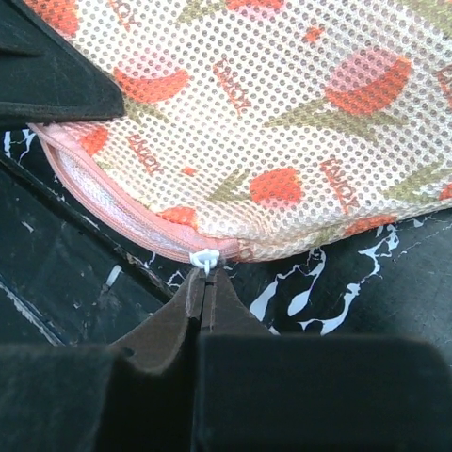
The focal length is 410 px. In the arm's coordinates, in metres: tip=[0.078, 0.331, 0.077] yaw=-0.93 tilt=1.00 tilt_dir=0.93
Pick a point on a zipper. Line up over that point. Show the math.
Zipper: pixel (179, 240)
Where the gripper would land: (261, 272)
Gap right in the image ≈ -0.008 m
Gap up in the image ≈ 0.014 m
Image right, in the arm's axes = (cos(yaw), sin(yaw)) = (cos(-0.93), sin(-0.93)) = (0.598, -0.802)
Image up, in the arm's axes = (-sin(yaw), cos(yaw)) = (0.802, 0.598)
Move = gap right · image right + gap up · image up = -0.008 · (0.598, -0.802) + 0.014 · (0.802, 0.598) = (0.006, 0.015) m
New position = tip + move = (0.078, 0.331) + (0.006, 0.015) = (0.084, 0.346) m
Length of the move = √(0.006² + 0.015²) = 0.016 m
Already lined up (within 0.02 m)? 0.016 < 0.02, so yes
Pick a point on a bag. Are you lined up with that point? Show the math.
Bag: pixel (334, 117)
Where the gripper would land: (261, 272)
Gap right in the image ≈ 0.044 m
Gap up in the image ≈ 0.059 m
Image right, in the arm's axes = (cos(yaw), sin(yaw)) = (cos(-0.93), sin(-0.93)) = (0.598, -0.802)
Image up, in the arm's axes = (-sin(yaw), cos(yaw)) = (0.802, 0.598)
Move = gap right · image right + gap up · image up = 0.044 · (0.598, -0.802) + 0.059 · (0.802, 0.598) = (0.074, 0.000) m
New position = tip + move = (0.078, 0.331) + (0.074, 0.000) = (0.152, 0.331) m
Length of the move = √(0.074² + 0.000²) = 0.074 m
Lined up (within 0.02 m)? 0.074 ≥ 0.02, so no
